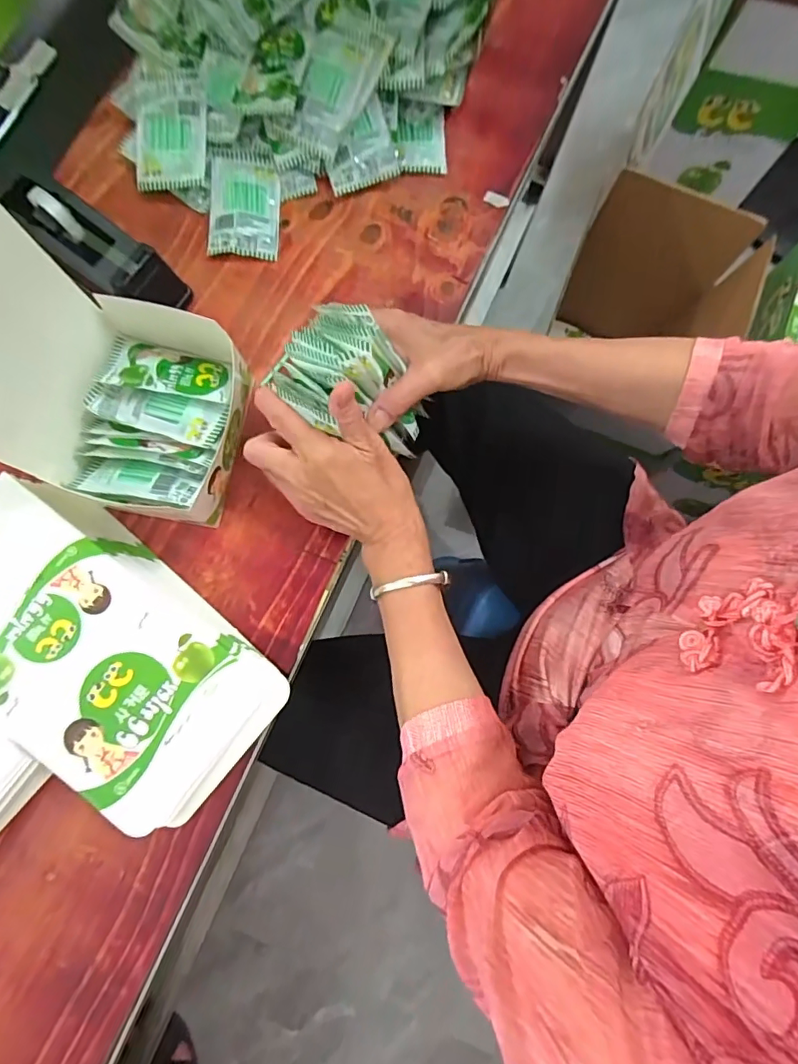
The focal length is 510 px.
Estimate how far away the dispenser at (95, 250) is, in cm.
45.0
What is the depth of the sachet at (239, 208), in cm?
49.8
